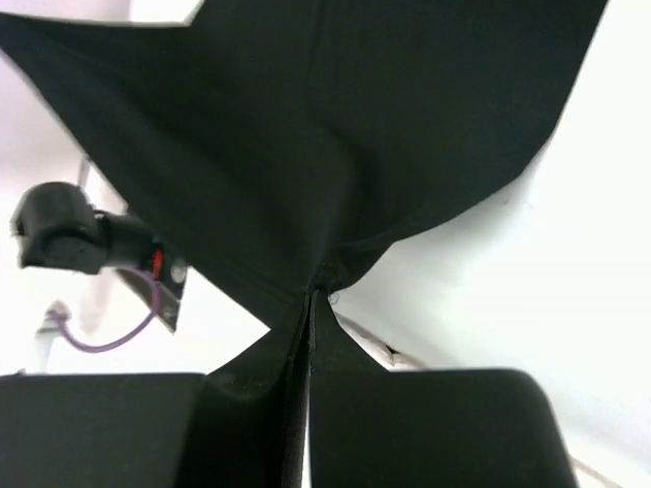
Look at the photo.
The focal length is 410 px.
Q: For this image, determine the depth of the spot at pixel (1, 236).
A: approximately 653 millimetres
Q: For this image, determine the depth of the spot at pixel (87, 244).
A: approximately 422 millimetres
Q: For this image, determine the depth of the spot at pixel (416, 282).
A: approximately 267 millimetres
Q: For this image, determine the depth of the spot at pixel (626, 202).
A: approximately 195 millimetres
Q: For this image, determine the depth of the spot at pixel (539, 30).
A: approximately 221 millimetres
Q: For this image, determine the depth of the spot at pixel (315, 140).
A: approximately 298 millimetres
